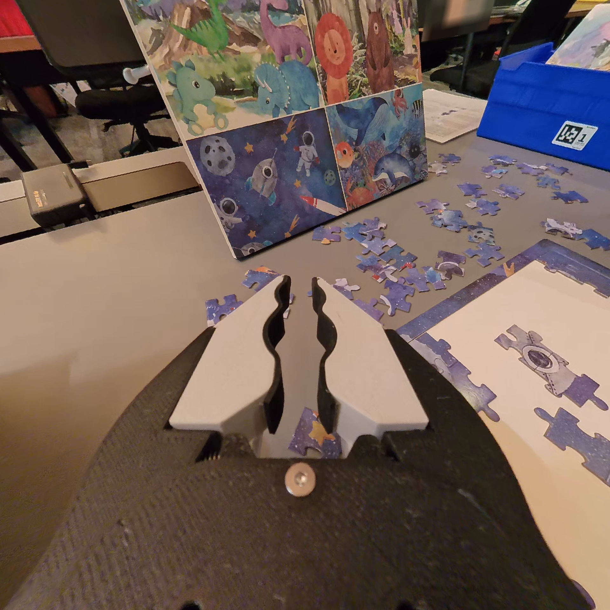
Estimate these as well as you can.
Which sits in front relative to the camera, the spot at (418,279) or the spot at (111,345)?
the spot at (111,345)
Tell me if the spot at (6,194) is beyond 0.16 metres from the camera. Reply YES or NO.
YES
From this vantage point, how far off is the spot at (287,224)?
roughly 0.282 metres
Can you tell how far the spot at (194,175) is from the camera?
roughly 0.395 metres
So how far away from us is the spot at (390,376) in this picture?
roughly 0.076 metres
